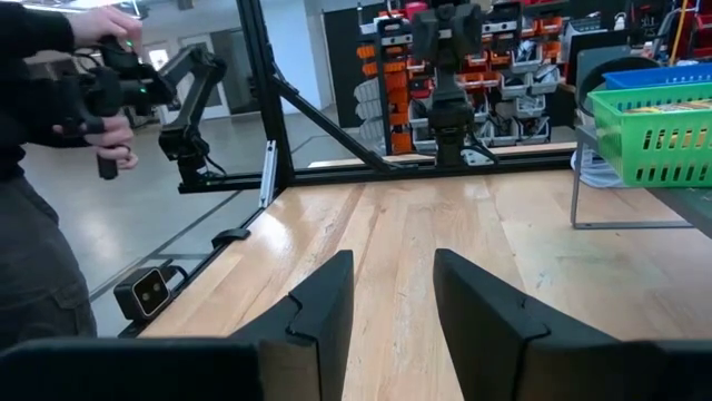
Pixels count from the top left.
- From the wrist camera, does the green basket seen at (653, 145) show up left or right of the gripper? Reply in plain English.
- Looks like right.
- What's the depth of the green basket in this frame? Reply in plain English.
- 243 mm from the camera.
